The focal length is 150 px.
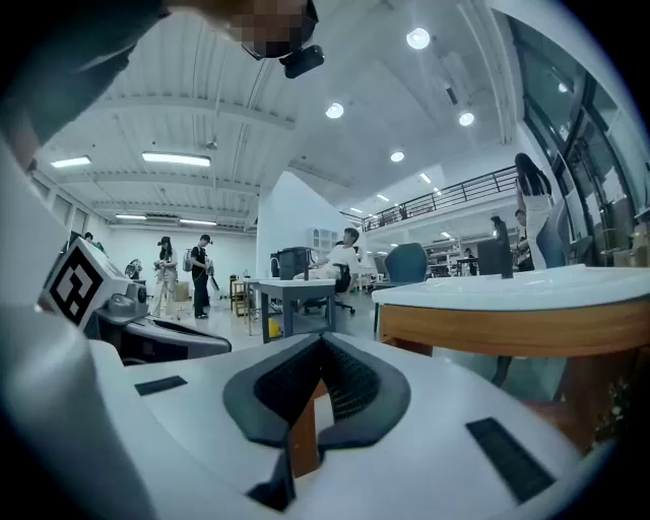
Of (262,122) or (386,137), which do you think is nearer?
(262,122)

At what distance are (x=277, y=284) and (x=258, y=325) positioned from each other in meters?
1.845

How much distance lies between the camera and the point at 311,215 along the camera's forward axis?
4.262 m

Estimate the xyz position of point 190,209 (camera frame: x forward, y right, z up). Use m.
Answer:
(3.617, -3.927, 1.367)

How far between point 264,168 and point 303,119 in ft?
4.778

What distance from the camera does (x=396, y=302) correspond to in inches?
12.21

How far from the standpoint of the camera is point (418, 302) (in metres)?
0.269

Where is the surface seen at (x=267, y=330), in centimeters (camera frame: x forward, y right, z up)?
(141.3, -55.7, -76.1)

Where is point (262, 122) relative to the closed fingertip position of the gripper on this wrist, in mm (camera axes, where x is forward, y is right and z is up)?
(1395, -753, 1745)

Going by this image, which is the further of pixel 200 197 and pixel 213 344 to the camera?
pixel 200 197

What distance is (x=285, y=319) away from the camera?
2.800ft

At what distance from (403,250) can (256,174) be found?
3067 millimetres

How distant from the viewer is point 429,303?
0.823 feet

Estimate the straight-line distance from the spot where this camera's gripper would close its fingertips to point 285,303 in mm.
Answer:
821

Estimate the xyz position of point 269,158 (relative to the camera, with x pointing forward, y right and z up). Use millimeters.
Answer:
(2425, -957, 1754)

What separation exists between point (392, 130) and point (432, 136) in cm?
153.6

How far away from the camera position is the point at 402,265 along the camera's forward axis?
1424 millimetres

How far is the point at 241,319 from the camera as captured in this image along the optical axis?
8.564ft

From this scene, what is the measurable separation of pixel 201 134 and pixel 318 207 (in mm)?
3409

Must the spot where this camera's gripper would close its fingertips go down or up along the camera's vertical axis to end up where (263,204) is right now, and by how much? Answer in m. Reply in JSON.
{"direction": "up", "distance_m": 1.139}

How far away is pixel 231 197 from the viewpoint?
3567 mm

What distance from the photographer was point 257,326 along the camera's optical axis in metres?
2.264

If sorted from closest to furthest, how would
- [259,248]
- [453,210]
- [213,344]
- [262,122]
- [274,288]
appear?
[213,344] < [274,288] < [262,122] < [259,248] < [453,210]

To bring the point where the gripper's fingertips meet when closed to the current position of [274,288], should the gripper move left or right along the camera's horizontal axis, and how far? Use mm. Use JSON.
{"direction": "left", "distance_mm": 324}

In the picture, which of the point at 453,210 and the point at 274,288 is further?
the point at 453,210

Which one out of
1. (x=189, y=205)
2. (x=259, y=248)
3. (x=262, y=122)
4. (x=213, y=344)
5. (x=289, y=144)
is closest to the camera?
(x=213, y=344)

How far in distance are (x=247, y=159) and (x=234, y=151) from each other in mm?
299
